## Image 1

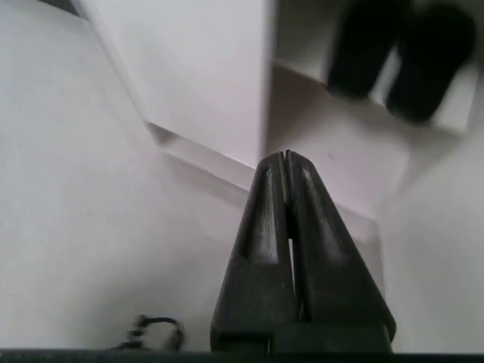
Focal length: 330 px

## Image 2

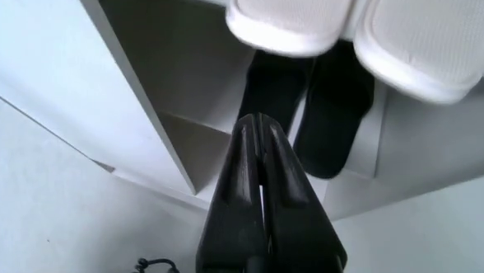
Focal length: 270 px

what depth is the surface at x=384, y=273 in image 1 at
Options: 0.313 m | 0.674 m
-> 0.674 m
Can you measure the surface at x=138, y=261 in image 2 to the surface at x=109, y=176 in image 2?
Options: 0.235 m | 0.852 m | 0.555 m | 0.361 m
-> 0.235 m
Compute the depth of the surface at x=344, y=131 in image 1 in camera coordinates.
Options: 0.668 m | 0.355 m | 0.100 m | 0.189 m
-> 0.668 m
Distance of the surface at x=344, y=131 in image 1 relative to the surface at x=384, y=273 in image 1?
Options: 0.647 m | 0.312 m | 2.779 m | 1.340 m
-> 0.312 m
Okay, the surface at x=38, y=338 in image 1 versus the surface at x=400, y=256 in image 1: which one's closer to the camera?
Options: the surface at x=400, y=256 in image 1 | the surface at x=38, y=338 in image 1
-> the surface at x=400, y=256 in image 1
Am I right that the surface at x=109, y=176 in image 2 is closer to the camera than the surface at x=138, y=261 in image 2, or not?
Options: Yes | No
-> No
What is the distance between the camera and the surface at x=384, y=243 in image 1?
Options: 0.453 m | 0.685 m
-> 0.685 m
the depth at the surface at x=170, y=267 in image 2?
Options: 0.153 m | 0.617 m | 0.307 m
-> 0.617 m
